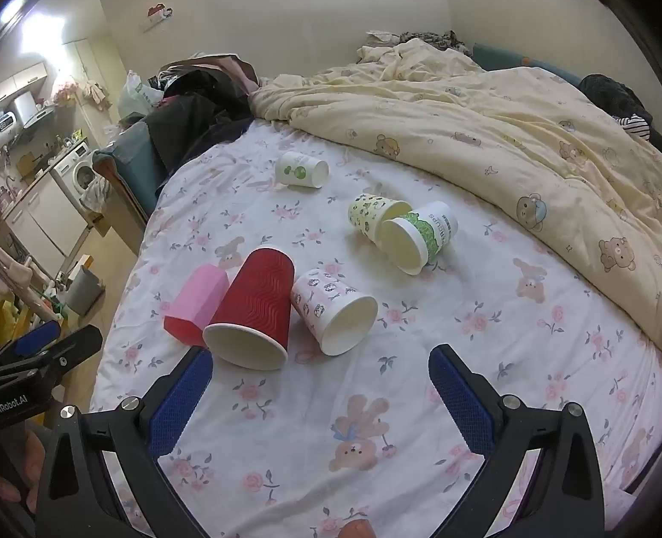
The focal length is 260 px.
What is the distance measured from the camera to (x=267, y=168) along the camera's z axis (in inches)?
21.01

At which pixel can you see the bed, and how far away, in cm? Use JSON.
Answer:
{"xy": [288, 437], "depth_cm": 21.0}

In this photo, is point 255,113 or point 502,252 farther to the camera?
point 255,113

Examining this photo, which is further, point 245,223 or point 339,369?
point 245,223

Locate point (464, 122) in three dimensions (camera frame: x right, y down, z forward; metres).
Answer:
(0.270, -0.293, 0.417)

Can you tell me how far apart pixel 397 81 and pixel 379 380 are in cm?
80.9

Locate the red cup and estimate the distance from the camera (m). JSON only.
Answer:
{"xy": [254, 313], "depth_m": 0.227}

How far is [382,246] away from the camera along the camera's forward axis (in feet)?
1.075

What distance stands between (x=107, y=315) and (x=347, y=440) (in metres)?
1.429

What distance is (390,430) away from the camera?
0.199m

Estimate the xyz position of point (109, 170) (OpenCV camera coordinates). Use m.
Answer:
(-0.488, -0.223, 0.397)

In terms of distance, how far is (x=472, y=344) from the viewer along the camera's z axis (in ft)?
0.779

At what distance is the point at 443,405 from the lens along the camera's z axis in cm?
20.5

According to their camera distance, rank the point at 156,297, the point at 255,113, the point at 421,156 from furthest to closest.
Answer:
the point at 255,113, the point at 421,156, the point at 156,297

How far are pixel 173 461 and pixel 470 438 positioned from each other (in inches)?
11.27

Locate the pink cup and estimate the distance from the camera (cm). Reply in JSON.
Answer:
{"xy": [197, 305], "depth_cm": 26.5}

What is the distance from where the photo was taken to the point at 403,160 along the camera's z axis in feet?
1.439

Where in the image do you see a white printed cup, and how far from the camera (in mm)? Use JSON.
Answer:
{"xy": [331, 309], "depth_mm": 228}

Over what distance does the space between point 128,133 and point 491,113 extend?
34.43 inches

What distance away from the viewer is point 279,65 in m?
1.081

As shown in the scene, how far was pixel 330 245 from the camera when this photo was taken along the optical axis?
36.7cm
